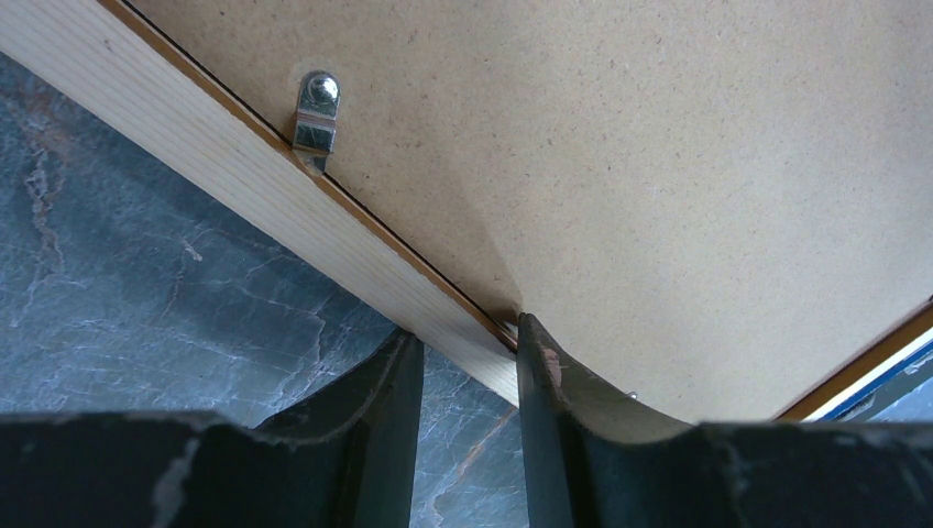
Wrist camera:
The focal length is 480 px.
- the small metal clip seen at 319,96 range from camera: 97 millimeters
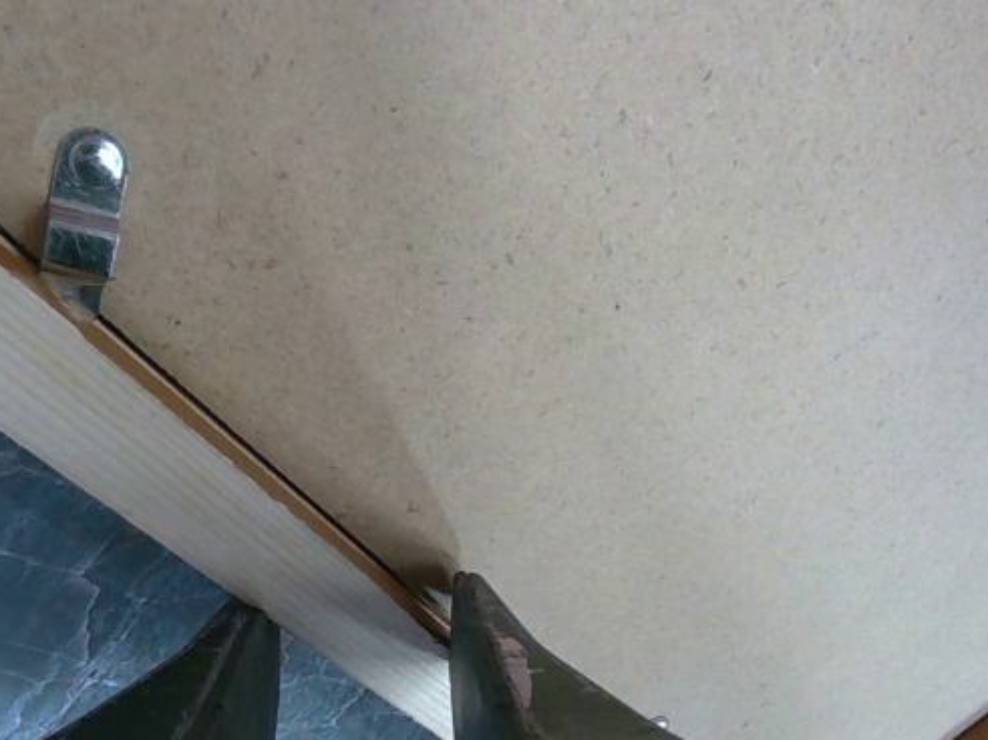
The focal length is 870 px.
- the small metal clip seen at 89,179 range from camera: 97 millimeters
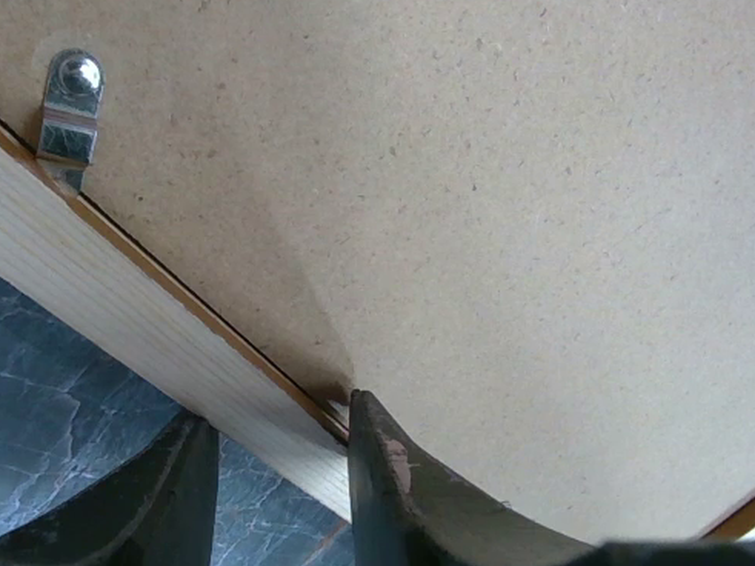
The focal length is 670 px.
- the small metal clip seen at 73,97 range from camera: 98 millimeters
